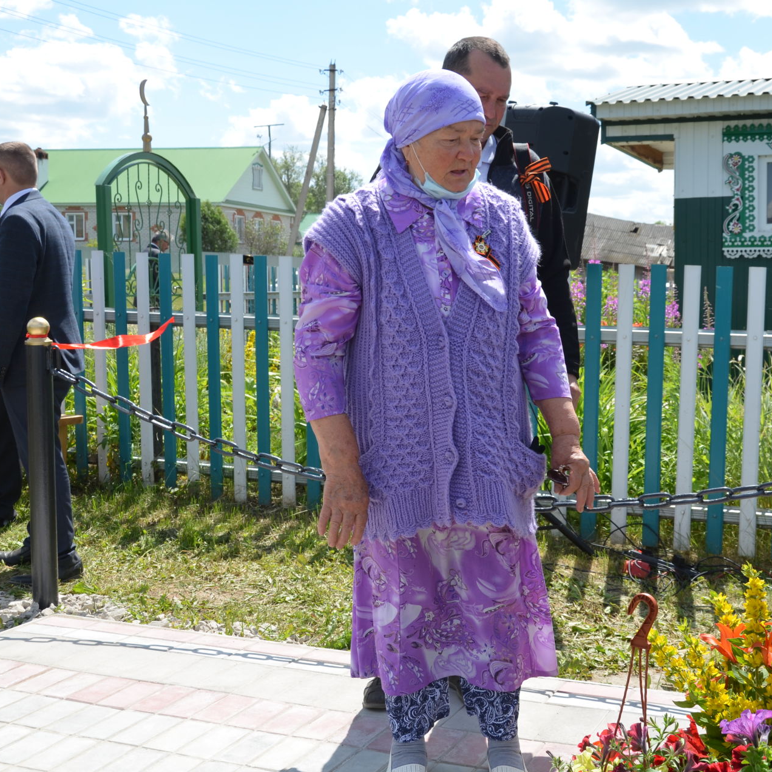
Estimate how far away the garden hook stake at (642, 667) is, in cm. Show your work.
Opposite edges: (654, 597), (642, 742)
Actual size ≈ 32.5 cm
Size in pixels = √((654 - 642)² + (742 - 597)²) = 145 px
Focal length ≈ 960 px
Distance from the camera = focal length × actual size / size in pixels = 960 × 32.5 / 145 = 215.2 cm
